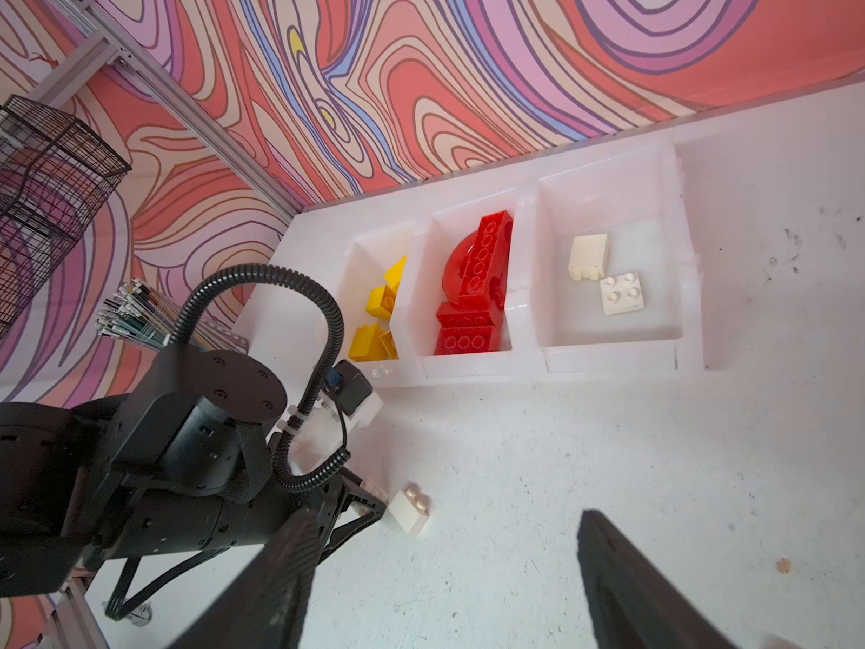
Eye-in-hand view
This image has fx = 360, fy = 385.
<question>What is the separation between the fingertips and the white lego at (619,289)? A rough figure will do.</question>
<answer>Roughly 29 centimeters.</answer>
